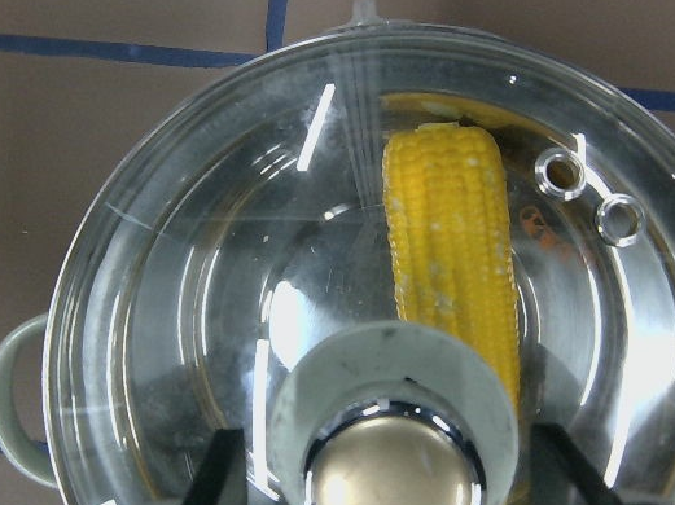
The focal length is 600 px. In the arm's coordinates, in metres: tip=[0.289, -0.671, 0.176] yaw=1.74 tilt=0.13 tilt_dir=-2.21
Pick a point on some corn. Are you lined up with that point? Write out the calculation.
Corn: pixel (446, 203)
Going straight down, the gripper lands at: (385, 449)
Error right in the image ~ 0.023 m
Error up in the image ~ 0.068 m
Image right, in the arm's axes = (cos(yaw), sin(yaw)) = (cos(1.74), sin(1.74)) = (-0.168, 0.986)
Image up, in the arm's axes = (-sin(yaw), cos(yaw)) = (-0.986, -0.168)
Move = error right * image right + error up * image up = 0.023 * (-0.168, 0.986) + 0.068 * (-0.986, -0.168) = (-0.071, 0.011) m
New position = tip + move = (0.289, -0.671) + (-0.071, 0.011) = (0.218, -0.660) m
Length of the move = sqrt((-0.071)**2 + 0.011**2) = 0.072 m
Lined up (within 0.02 m)? 0.072 >= 0.02, so no
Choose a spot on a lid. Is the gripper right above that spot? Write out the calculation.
Lid: pixel (229, 249)
Going straight down, the gripper lands at: (385, 449)
Error right in the image ~ -0.074 m
Error up in the image ~ 0.050 m
Image right, in the arm's axes = (cos(yaw), sin(yaw)) = (cos(1.74), sin(1.74)) = (-0.168, 0.986)
Image up, in the arm's axes = (-sin(yaw), cos(yaw)) = (-0.986, -0.168)
Move = error right * image right + error up * image up = -0.074 * (-0.168, 0.986) + 0.050 * (-0.986, -0.168) = (-0.037, -0.081) m
New position = tip + move = (0.289, -0.671) + (-0.037, -0.081) = (0.252, -0.752) m
Length of the move = sqrt((-0.037)**2 + (-0.081)**2) = 0.089 m
Lined up (within 0.02 m)? 0.089 >= 0.02, so no
